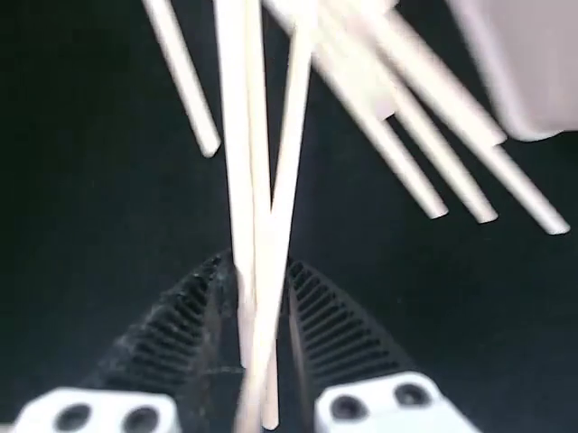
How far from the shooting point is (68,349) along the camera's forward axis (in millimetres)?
166

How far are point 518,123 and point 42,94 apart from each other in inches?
8.06

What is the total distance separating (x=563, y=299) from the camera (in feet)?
0.710

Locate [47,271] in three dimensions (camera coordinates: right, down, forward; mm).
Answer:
(-98, 22, 160)

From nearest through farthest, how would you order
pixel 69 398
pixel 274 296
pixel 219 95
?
pixel 69 398, pixel 274 296, pixel 219 95

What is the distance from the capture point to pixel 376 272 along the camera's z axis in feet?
0.628

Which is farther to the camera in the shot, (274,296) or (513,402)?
(513,402)

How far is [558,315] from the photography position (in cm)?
21.7

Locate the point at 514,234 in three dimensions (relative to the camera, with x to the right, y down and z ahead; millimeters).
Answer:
(108, 9, 205)

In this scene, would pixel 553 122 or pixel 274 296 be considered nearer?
pixel 274 296

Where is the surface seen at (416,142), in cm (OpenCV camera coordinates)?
(5.4, -3.4, 18.8)

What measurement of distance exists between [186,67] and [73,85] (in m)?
0.042

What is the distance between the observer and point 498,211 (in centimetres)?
20.1

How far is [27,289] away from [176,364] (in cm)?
10.7

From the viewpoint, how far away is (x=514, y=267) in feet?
0.680

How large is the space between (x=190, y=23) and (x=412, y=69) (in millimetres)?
97

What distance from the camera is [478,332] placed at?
0.208 m

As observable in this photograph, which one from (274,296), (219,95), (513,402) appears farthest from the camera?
(513,402)

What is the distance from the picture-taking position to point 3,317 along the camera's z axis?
159 mm

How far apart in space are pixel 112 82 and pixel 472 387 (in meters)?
0.221

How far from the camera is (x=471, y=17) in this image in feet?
0.606

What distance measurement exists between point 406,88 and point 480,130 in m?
0.042

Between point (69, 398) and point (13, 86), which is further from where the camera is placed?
point (13, 86)
